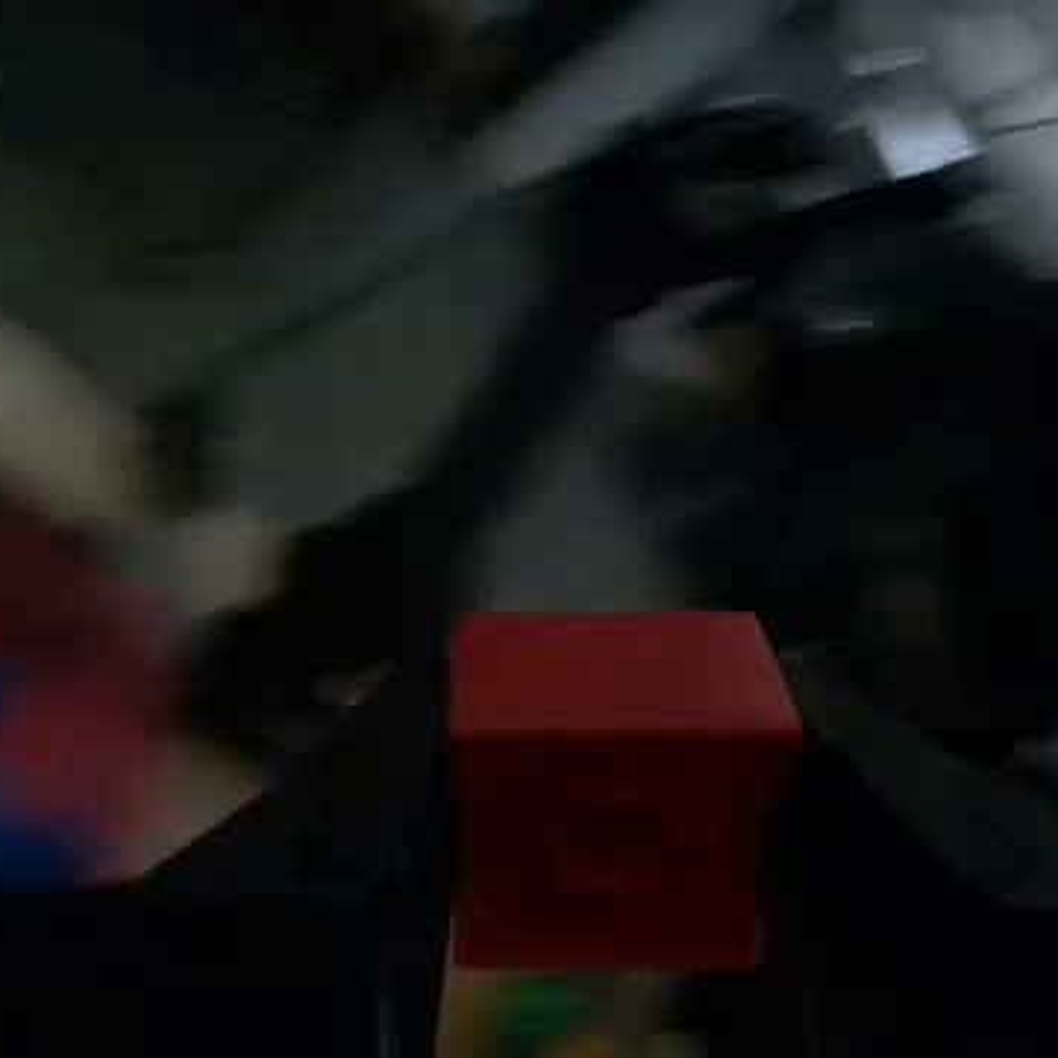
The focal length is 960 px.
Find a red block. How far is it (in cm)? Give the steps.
Pixel: (621, 709)
Edges: (625, 615), (625, 965)
Size in pixels = 965 − 615 = 350 px
Physical size ≈ 3.4 cm
Distance from the camera = focal length × physical size ÷ size in pixels = 960 × 3.4 ÷ 350 = 9.3 cm
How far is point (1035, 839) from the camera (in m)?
0.065
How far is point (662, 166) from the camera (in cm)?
49.1
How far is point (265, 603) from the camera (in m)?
0.463
